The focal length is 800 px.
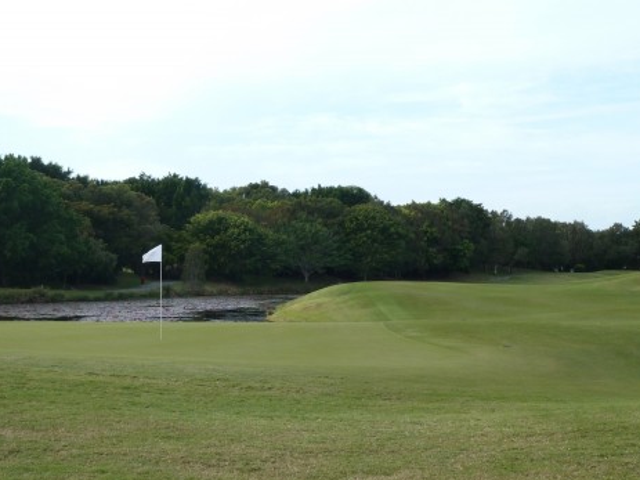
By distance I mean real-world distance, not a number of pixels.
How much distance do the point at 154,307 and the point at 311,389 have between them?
4565 centimetres

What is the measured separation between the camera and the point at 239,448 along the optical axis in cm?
1018

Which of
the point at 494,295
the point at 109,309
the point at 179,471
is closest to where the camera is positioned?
the point at 179,471

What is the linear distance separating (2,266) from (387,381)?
217 ft

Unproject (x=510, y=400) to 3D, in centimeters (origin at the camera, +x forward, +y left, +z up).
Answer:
(1674, -395, -333)

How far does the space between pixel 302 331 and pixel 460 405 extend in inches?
499

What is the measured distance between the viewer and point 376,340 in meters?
26.2

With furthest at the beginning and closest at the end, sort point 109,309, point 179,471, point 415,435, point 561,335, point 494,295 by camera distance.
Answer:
point 109,309
point 494,295
point 561,335
point 415,435
point 179,471

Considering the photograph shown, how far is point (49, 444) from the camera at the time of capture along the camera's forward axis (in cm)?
994

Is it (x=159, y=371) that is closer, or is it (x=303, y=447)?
(x=303, y=447)

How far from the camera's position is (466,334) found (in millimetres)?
27613

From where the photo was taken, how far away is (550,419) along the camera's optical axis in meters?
12.4

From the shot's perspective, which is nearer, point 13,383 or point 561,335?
point 13,383

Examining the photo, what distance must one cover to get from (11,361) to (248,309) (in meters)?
44.1

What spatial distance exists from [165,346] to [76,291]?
178ft

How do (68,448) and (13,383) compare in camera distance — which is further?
(13,383)

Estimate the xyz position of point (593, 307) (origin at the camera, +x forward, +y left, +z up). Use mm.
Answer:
(43769, -14769, -3662)

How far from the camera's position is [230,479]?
28.8 feet

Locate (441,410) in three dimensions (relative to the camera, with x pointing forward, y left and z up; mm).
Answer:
(14673, -2217, -3107)

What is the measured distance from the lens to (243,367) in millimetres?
18274

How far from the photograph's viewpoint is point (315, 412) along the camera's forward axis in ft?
44.9

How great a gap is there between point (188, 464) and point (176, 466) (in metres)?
0.19

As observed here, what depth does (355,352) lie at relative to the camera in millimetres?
23723
